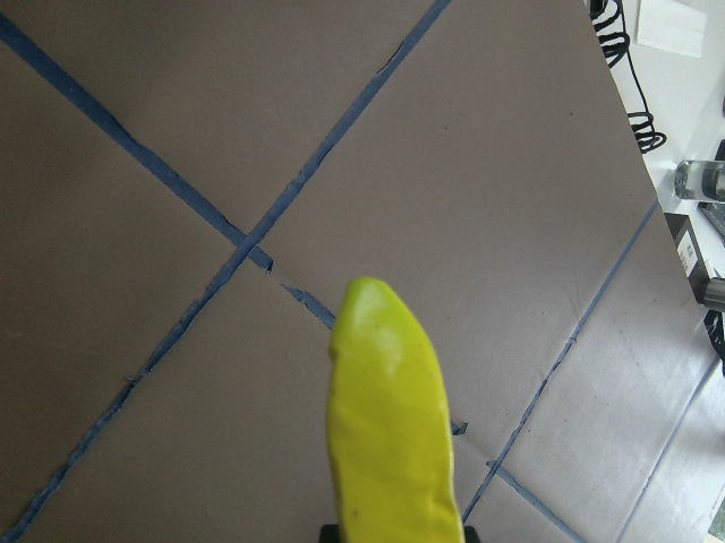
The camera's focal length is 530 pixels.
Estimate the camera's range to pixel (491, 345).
Somewhere near 53.2 cm.

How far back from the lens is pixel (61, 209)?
Roughly 28.7 cm from the viewpoint.

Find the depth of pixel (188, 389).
It's 35.1 cm away.

